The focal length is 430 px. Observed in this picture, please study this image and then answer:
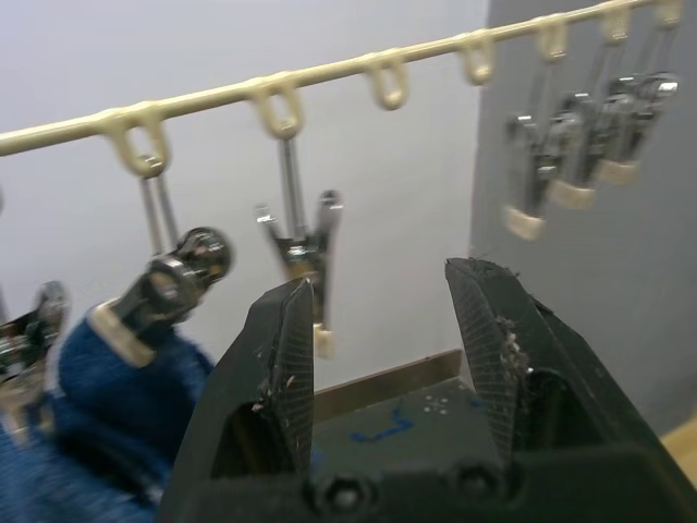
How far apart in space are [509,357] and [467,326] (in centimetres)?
2.2

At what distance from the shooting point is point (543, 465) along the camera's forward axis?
54 millimetres

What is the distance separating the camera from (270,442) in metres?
0.07

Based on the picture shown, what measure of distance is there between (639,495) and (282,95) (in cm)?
12.1

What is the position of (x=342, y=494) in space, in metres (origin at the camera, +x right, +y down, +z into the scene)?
(-0.001, 0.031, 0.056)

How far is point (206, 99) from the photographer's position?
13.0 cm

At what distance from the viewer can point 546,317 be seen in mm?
74

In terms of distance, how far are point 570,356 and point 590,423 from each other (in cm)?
1.0

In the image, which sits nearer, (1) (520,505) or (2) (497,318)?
(1) (520,505)

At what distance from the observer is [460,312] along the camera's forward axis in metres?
0.10

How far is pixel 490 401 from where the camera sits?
0.08m

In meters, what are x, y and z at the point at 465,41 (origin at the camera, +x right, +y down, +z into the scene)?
(0.037, -0.071, 0.141)

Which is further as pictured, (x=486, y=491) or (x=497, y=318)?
(x=497, y=318)

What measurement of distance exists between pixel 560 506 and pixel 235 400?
45mm

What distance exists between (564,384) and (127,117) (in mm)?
133

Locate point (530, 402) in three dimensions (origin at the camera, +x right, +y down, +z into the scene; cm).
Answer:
(2.7, 2.2, 6.6)

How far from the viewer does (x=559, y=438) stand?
6.5 centimetres

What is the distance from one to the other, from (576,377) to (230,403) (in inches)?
2.05

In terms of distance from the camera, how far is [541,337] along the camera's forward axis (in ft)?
0.23

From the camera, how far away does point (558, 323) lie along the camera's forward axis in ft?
0.24
